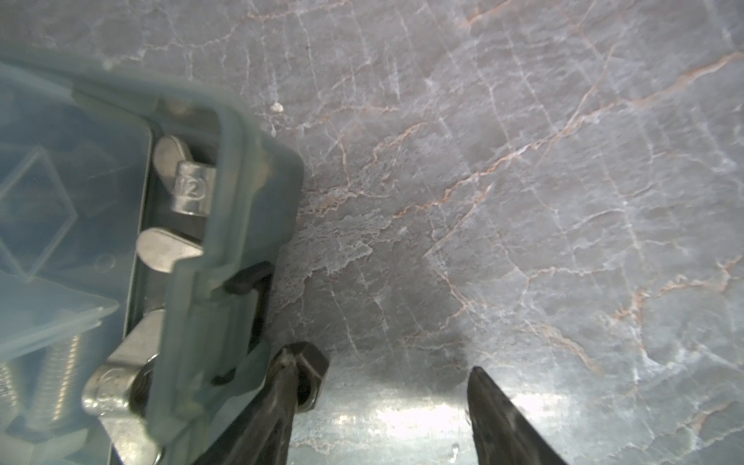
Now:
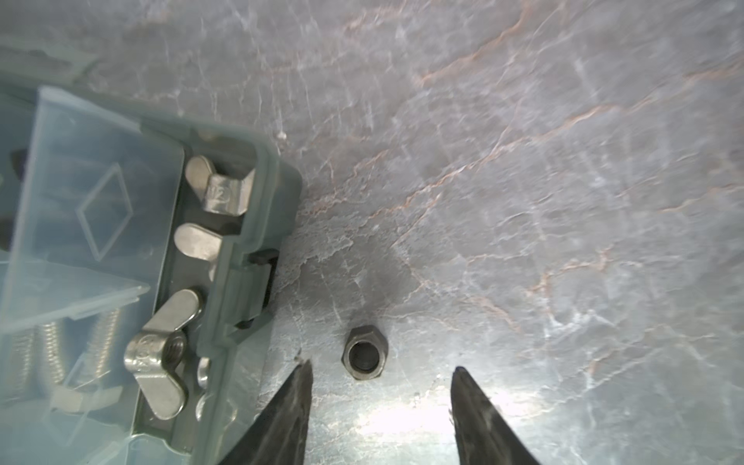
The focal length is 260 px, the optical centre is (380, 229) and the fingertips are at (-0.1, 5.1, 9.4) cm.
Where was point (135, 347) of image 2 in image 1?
[96, 385]
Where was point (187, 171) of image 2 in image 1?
[155, 157]
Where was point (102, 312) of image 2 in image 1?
[54, 343]
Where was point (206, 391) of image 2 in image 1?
out of view
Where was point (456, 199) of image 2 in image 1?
[514, 192]
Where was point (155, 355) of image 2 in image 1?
[120, 396]
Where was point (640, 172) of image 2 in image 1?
out of view
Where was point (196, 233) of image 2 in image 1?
[163, 241]
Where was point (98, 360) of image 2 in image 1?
[55, 399]
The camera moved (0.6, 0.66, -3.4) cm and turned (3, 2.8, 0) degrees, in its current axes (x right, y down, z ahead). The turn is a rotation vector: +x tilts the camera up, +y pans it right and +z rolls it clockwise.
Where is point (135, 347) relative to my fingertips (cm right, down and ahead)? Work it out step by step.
Same point in image 1: (96, 385)
Lens distortion: small
With the camera's turn undone = (96, 385) rotated by (-3, -2.8, 0) degrees = (56, 414)
Parallax in x = 56 - 135 = -79 px
Pixels from centre = 56 - 380 = -324 px
Depth = (focal length × move right - pixels from centre × move ahead) / parallax = (260 × 0.6 - (-324) × (-3.4)) / (-79) = (156 - 1101.6) / (-79) = -945.6 / (-79) = 12.0 cm
Right of the camera ≈ -11.4 cm
Down from the camera ≈ 5.1 cm
From the fingertips = (right, down, depth) - fingertips = (-11.4, 5.1, 12.0) - (-0.1, 5.1, 9.4) = (-11.3, 0.0, 2.6) cm
Is that point where the fingertips would close? no
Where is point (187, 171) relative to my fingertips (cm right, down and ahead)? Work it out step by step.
Same point in image 1: (155, 157)
Lens distortion: small
With the camera's turn undone = (155, 157) rotated by (-3, -2.8, 0) degrees = (135, 169)
Parallax in x = 135 - 187 = -52 px
Pixels from centre = 135 - 380 = -245 px
Depth = (focal length × move right - pixels from centre × move ahead) / parallax = (260 × 0.6 - (-245) × (-3.4)) / (-52) = (156 - 833) / (-52) = -677 / (-52) = 13.0 cm
Right of the camera ≈ -9.7 cm
Down from the camera ≈ -2.7 cm
From the fingertips = (right, down, depth) - fingertips = (-9.7, -2.7, 13.0) - (-0.1, 5.1, 9.4) = (-9.6, -7.8, 3.6) cm
Is that point where the fingertips would close? no
